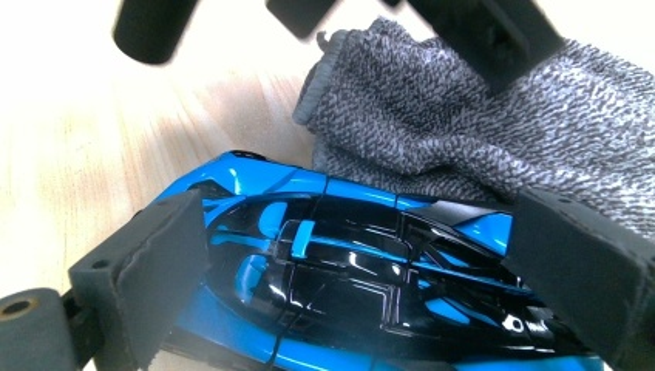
Query: For this image, determine the depth of the car at [348, 248]. Measure in inches. No need to be exact.
Result: As far as I can tell, the car at [348, 248] is 4 inches from the camera.
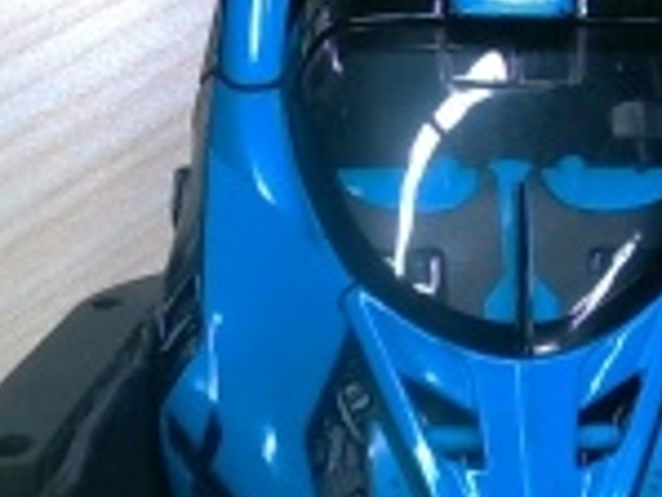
Query: For this image, determine the depth of the blue car at [522, 250]. Measure in inches. No need to be exact.
Result: As far as I can tell, the blue car at [522, 250] is 3 inches from the camera.
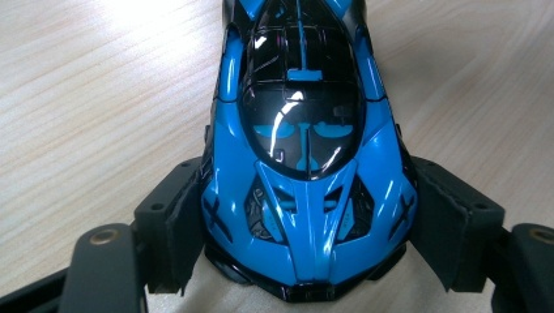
Query: For this image, determine the depth of the blue toy car at [307, 150]. Measure in inches. No need to be exact.
Result: As far as I can tell, the blue toy car at [307, 150] is 3 inches from the camera.
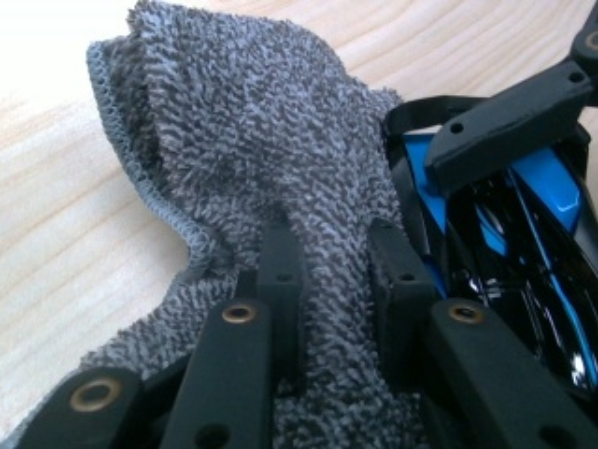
Query: For this image, determine the depth of the toy car at [535, 244]. Measure in inches. No need to be exact.
Result: As far as I can tell, the toy car at [535, 244] is 4 inches from the camera.
